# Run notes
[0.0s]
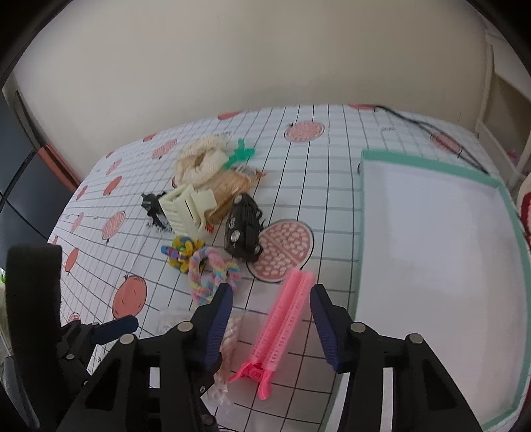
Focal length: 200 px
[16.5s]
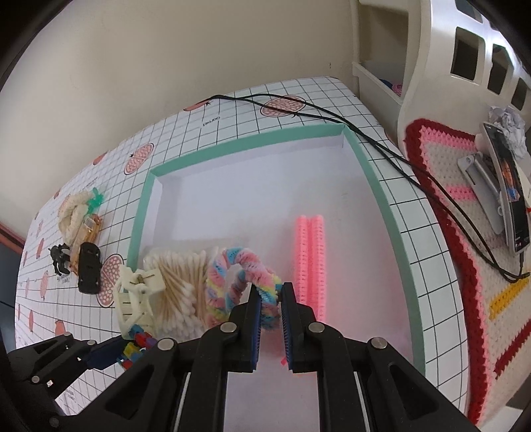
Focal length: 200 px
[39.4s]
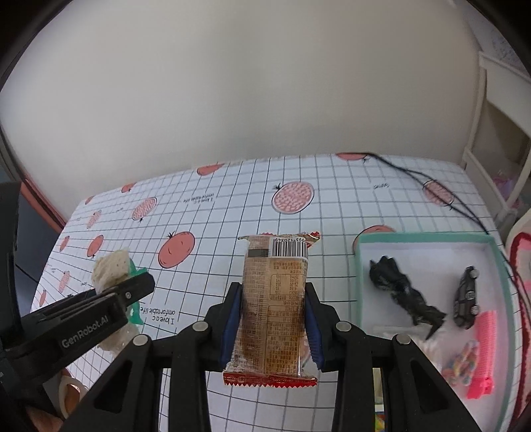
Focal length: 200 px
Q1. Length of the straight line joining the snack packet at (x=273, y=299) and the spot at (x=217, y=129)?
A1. Approximately 43.4 cm

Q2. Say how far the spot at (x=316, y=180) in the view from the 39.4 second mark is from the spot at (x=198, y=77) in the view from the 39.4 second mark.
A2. Approximately 32.7 cm

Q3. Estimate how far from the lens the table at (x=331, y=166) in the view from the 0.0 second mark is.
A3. Approximately 23.7 cm

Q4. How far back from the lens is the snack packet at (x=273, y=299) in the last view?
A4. Approximately 10.0 cm

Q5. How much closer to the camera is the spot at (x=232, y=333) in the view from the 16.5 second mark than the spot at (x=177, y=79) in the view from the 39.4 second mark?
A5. 23.8 cm

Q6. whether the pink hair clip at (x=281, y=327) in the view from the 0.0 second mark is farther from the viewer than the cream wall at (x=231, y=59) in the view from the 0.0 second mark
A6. No

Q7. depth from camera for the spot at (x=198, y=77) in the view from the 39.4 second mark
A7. Approximately 31.4 cm

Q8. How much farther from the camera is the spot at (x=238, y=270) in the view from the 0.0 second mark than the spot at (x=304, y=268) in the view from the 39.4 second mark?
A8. 6.6 cm

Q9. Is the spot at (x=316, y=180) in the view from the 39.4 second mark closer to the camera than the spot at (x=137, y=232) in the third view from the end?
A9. No

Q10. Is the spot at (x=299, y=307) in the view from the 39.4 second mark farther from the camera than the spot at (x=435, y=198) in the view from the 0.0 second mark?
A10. No

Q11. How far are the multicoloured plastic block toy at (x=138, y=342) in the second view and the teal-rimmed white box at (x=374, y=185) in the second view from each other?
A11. Approximately 21.9 cm

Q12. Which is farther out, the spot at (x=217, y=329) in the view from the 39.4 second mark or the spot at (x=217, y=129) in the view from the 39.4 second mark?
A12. The spot at (x=217, y=129) in the view from the 39.4 second mark

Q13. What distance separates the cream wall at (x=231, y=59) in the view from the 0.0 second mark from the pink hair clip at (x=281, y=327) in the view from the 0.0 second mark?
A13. Approximately 52.2 cm

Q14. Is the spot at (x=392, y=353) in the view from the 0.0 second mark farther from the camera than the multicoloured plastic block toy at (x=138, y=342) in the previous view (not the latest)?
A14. No

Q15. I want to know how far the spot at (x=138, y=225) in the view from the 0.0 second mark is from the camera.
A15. Approximately 26.5 cm

